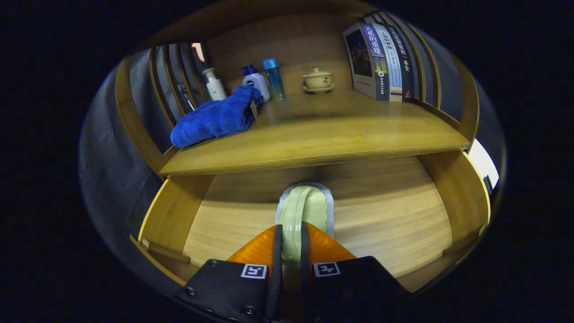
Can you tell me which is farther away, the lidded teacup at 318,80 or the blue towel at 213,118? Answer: The lidded teacup.
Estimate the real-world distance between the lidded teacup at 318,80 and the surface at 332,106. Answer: 15.2 cm.
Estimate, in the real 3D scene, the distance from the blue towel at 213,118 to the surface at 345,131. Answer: 20.5 cm.
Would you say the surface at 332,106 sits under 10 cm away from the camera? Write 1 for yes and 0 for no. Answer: 0
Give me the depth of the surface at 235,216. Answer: 21.5 cm.
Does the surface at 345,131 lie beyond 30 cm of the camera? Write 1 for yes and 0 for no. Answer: 0
